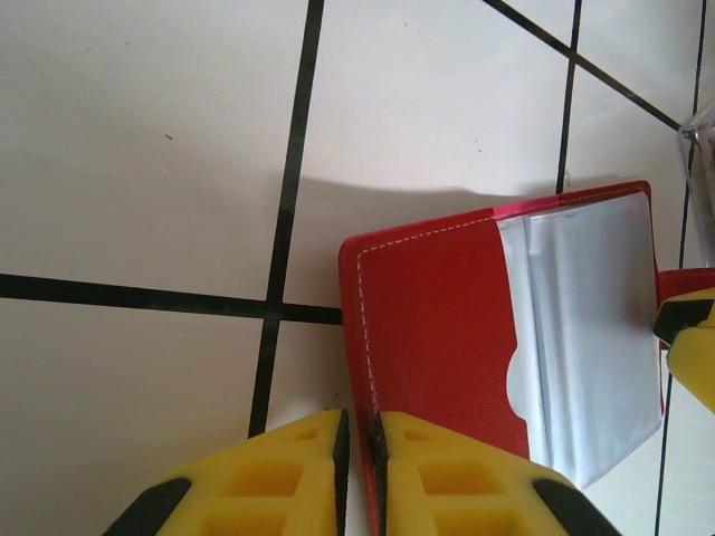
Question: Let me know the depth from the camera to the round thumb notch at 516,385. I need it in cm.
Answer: About 12.9 cm

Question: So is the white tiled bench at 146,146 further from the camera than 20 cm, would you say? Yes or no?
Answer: No

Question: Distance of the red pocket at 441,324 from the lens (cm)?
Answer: About 10.9 cm

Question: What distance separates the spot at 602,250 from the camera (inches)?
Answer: About 6.0 in

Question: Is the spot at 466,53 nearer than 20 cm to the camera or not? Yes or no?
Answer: Yes

